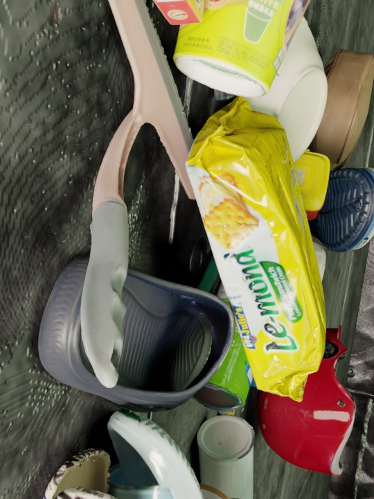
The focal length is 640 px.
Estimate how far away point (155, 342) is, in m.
0.45
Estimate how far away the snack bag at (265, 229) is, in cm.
56.6
